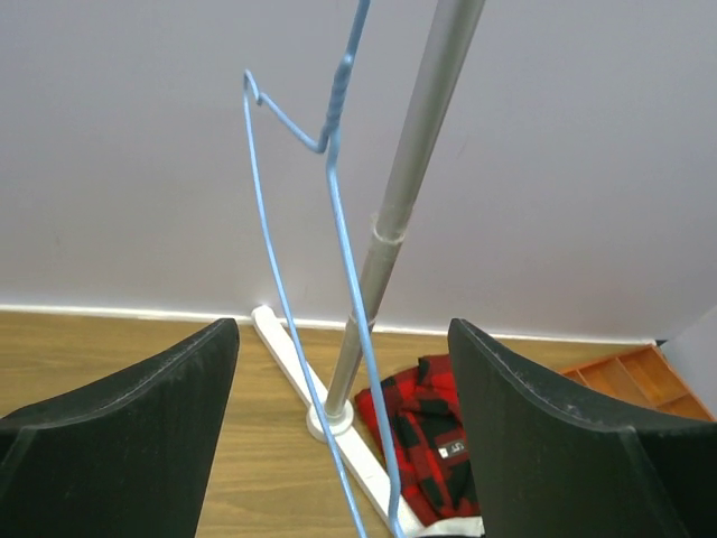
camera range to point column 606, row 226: 56.1 cm
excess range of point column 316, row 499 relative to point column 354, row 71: 11.9 cm
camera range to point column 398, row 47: 37.9 cm
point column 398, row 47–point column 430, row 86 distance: 20.2 cm
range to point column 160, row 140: 43.5 cm
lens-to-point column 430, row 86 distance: 20.8 cm
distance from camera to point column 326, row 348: 64.6 cm
